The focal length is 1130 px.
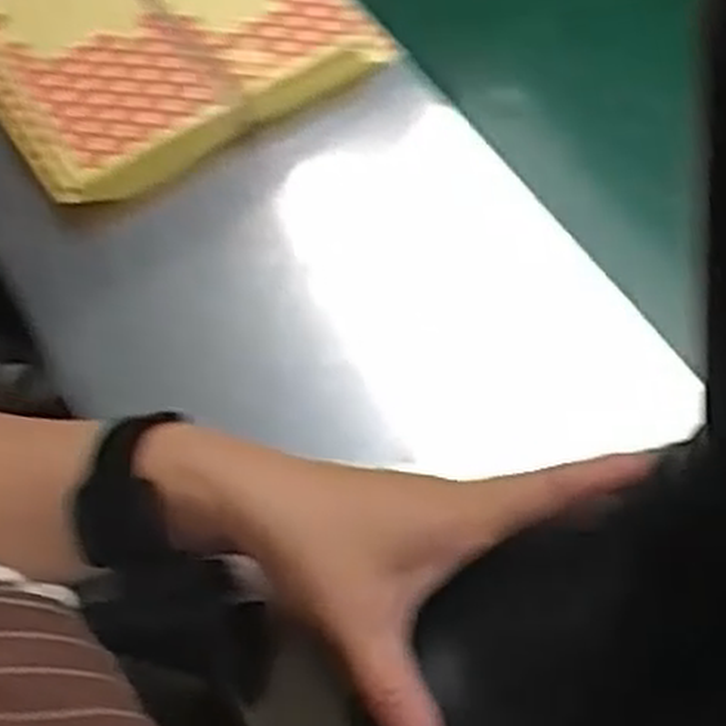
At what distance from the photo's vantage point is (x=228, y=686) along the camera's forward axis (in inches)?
17.32

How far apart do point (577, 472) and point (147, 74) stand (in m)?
0.328

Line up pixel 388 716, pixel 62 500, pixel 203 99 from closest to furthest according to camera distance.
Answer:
pixel 388 716
pixel 62 500
pixel 203 99

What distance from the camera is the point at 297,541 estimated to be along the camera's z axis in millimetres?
394

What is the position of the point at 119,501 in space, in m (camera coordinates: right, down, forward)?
(-0.090, 0.051, 0.423)

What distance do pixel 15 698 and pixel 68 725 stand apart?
0.016 metres

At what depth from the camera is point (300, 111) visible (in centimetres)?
60.0

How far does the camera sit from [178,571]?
1.445ft

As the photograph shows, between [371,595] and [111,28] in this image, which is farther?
[111,28]

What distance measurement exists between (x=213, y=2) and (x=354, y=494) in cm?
33.4

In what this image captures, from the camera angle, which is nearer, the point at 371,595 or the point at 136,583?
the point at 371,595

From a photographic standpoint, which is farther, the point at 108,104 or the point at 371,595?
the point at 108,104

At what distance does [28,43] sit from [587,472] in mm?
393

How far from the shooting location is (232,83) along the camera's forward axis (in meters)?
0.581

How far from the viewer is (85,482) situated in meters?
0.430

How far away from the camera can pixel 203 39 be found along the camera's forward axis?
1.962 feet

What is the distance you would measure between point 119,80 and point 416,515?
1.014ft

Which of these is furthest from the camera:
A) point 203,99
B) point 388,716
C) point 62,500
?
point 203,99

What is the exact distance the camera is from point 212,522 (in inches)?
16.23

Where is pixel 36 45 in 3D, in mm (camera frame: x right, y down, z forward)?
(-174, -170, 608)

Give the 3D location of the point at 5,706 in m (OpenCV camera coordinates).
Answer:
(-0.088, 0.085, 0.286)

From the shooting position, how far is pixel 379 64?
23.91 inches

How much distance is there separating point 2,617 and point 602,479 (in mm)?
202
